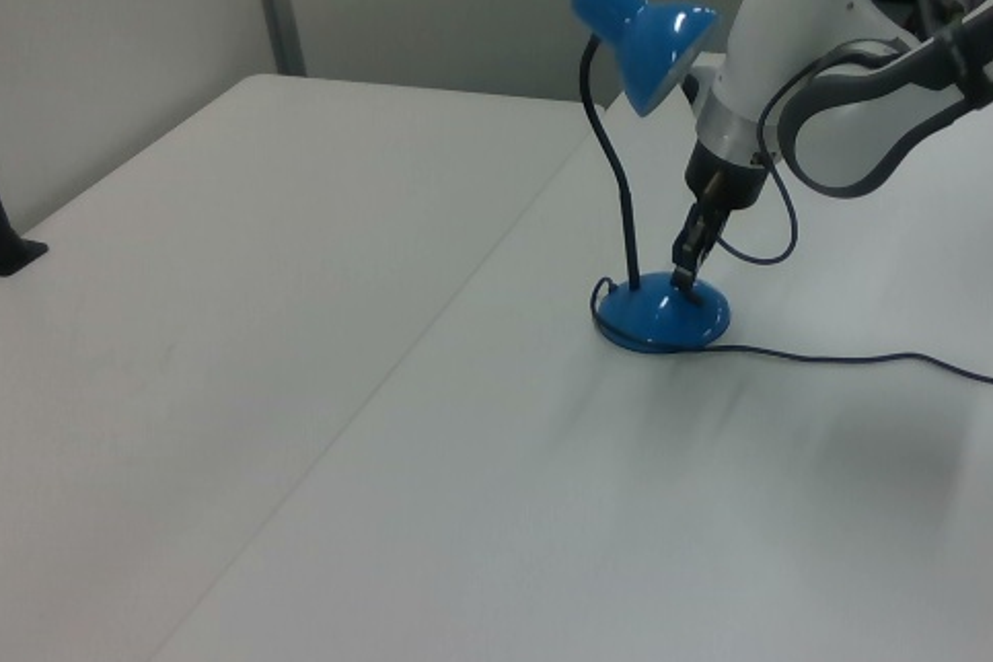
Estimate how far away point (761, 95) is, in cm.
107.2
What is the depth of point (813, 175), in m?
0.998
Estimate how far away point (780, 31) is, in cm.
102.9
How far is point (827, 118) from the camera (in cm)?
96.8
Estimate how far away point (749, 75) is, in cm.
106.3
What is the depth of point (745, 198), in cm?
115.7
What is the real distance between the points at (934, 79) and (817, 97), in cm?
9.0
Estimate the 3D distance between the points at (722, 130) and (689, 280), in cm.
19.6
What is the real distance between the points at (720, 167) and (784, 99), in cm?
9.6
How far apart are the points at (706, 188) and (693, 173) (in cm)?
1.9
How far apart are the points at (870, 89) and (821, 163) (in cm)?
6.7
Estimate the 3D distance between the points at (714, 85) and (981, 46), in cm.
26.1
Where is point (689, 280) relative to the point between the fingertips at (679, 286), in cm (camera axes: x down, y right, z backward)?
-0.5, 0.9, 1.7
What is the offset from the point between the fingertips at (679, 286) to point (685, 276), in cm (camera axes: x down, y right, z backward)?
-0.8, 0.4, 2.7
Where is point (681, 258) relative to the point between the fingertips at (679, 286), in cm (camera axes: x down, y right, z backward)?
-2.1, -0.4, 8.2
